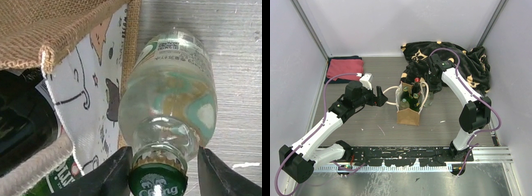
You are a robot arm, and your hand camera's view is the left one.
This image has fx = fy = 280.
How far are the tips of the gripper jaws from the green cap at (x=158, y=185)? It's 2.9 centimetres.
